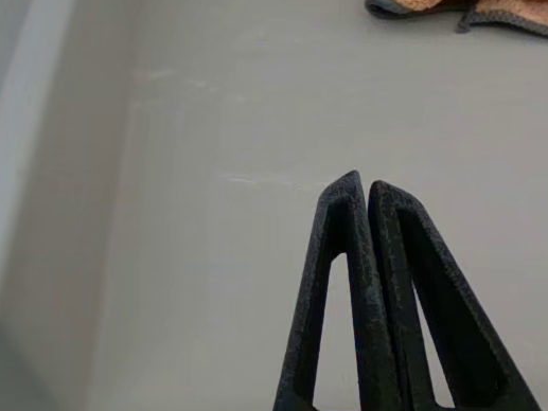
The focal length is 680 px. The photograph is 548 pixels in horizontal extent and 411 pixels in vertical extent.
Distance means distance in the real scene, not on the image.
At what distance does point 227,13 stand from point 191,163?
91mm

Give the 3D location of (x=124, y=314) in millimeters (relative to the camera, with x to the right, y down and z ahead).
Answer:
(-47, 35, 219)

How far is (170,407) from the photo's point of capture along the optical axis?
0.652 feet

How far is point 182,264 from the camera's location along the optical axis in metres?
0.228

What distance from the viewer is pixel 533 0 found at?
282mm

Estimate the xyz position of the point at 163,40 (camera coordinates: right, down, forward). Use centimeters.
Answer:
(-4.7, -7.1, 30.3)

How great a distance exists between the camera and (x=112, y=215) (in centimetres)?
24.6

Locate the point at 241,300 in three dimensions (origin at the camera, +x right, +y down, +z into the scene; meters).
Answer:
(-0.010, 0.030, 0.217)

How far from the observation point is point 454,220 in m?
0.229

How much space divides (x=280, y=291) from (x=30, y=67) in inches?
4.20

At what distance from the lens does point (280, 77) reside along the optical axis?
0.914 feet

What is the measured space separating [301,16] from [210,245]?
125 millimetres

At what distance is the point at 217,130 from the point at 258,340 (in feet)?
0.294

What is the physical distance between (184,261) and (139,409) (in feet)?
0.167

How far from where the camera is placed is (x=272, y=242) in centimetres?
22.9

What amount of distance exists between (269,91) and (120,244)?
0.086 metres

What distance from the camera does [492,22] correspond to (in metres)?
0.292

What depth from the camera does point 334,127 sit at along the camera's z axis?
259 mm
